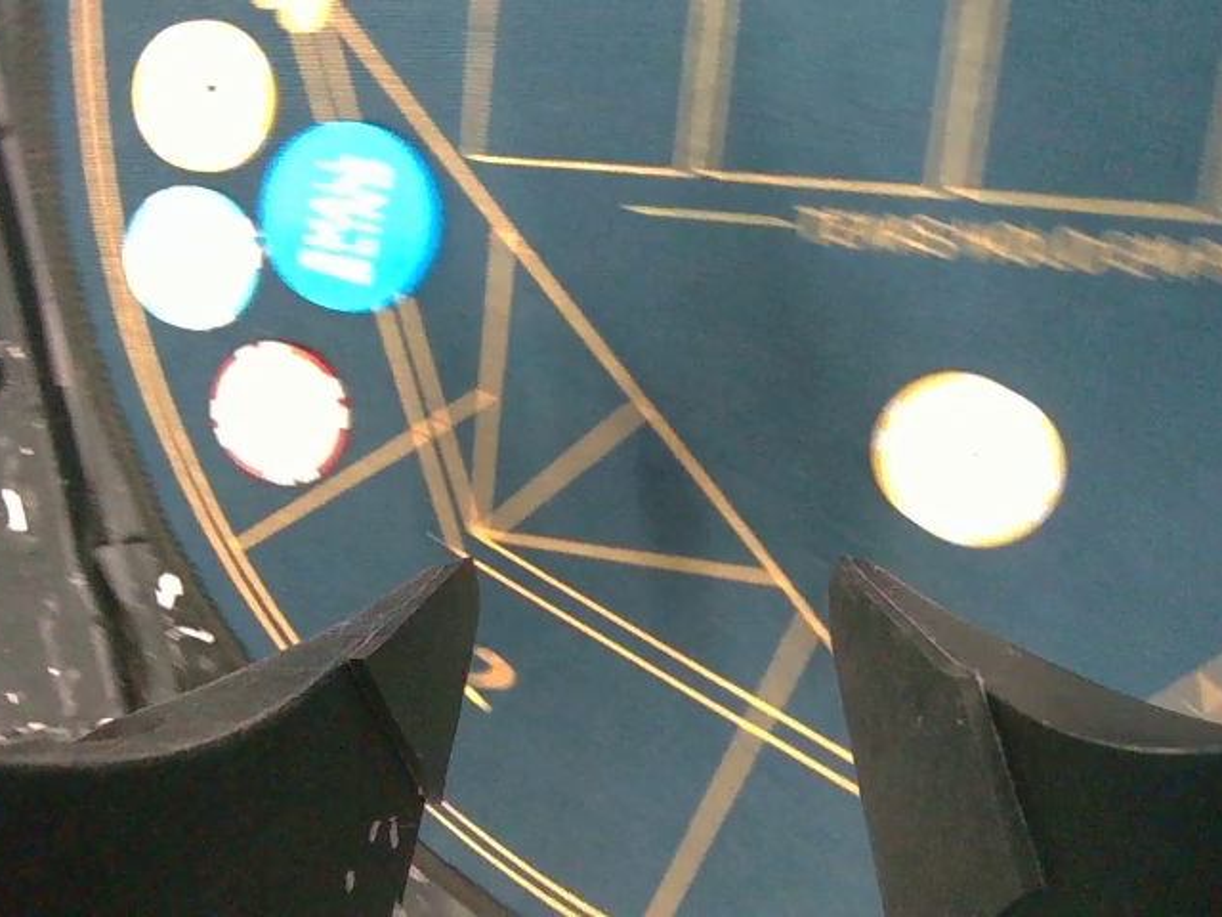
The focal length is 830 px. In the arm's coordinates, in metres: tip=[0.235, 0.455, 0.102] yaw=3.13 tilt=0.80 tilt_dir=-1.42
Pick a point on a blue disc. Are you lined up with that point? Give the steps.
Blue disc: at (348, 190)
Where the gripper would land if it went straight down: (698, 515)
Gap right in the image ≈ -0.094 m
Gap up in the image ≈ 0.088 m
Image right, in the arm's axes = (cos(yaw), sin(yaw)) = (cos(3.13), sin(3.13)) = (-1.000, 0.012)
Image up, in the arm's axes = (-sin(yaw), cos(yaw)) = (-0.012, -1.000)
Move = gap right × image right + gap up × image up = -0.094 × (-1.000, 0.012) + 0.088 × (-0.012, -1.000) = (0.093, -0.089) m
Target = tip + move = (0.235, 0.455) + (0.093, -0.089) = (0.328, 0.366) m
Distance to move = √(0.093² + (-0.089)²) = 0.129 m
Lined up (within 0.02 m)? 0.129 ≥ 0.02, so no
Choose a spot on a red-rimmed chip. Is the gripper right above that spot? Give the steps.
Red-rimmed chip: at (281, 411)
Where the gripper would land if it went straight down: (698, 515)
Gap right in the image ≈ -0.120 m
Gap up in the image ≈ 0.029 m
Image right, in the arm's axes = (cos(yaw), sin(yaw)) = (cos(3.13), sin(3.13)) = (-1.000, 0.012)
Image up, in the arm's axes = (-sin(yaw), cos(yaw)) = (-0.012, -1.000)
Move = gap right × image right + gap up × image up = -0.120 × (-1.000, 0.012) + 0.029 × (-0.012, -1.000) = (0.120, -0.030) m
Target = tip + move = (0.235, 0.455) + (0.120, -0.030) = (0.355, 0.425) m
Distance to move = √(0.120² + (-0.030)²) = 0.124 m
Lined up (within 0.02 m)? 0.124 ≥ 0.02, so no
